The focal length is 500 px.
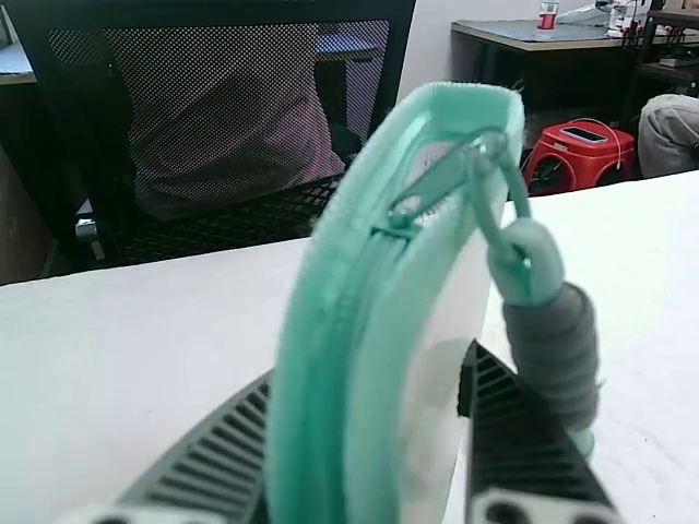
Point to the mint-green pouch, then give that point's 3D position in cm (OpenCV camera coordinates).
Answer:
[329,274], at (-0.2, 0.3, 7.4)

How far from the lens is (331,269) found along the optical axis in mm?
75

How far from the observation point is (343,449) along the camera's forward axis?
0.08 m

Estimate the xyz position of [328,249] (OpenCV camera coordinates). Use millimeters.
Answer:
(-2, -1, 76)

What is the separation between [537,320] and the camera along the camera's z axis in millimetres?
92

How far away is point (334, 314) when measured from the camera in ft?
0.24

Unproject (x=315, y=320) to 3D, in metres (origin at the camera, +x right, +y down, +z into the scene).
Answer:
(-0.004, 0.010, 0.073)

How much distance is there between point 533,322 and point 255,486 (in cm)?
5.7

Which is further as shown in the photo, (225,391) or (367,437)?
(225,391)

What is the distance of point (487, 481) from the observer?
0.08 m

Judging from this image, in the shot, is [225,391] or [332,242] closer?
[332,242]

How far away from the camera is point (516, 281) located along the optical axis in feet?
0.29

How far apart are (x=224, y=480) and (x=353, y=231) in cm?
4.8

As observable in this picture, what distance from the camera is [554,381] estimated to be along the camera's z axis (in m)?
0.10

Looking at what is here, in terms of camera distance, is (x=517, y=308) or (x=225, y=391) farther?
(x=225, y=391)

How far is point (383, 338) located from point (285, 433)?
0.02 metres

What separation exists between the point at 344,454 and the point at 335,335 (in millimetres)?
19

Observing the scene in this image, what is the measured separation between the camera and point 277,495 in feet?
0.25

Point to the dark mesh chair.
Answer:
(220, 121)
